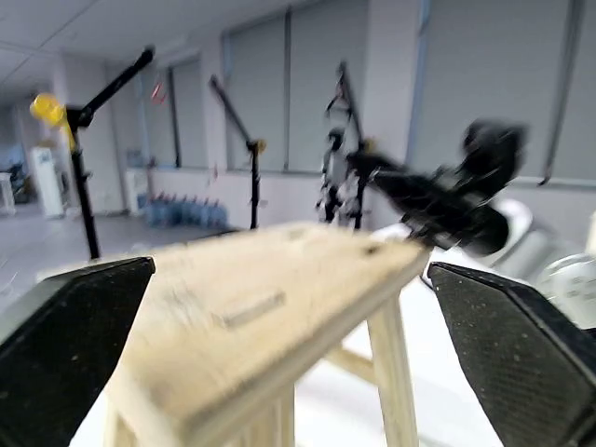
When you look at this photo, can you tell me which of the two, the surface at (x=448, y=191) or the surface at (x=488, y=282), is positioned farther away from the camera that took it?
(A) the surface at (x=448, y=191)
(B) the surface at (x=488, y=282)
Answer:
(A)
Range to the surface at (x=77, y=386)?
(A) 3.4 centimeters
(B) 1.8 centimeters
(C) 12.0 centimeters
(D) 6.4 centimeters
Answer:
(D)
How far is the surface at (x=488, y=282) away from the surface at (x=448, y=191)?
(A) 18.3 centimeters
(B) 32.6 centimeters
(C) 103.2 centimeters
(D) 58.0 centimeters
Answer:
(A)
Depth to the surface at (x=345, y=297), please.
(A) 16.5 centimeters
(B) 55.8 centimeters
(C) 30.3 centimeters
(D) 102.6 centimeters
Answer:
(A)
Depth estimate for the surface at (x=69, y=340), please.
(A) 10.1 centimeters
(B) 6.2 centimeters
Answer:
(B)
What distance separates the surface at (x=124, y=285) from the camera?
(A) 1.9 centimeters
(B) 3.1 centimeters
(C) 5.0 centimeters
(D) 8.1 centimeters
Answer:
(D)
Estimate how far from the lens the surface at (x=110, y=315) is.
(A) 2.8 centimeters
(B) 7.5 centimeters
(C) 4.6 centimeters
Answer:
(B)
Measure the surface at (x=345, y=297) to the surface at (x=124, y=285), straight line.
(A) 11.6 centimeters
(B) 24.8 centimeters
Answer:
(A)
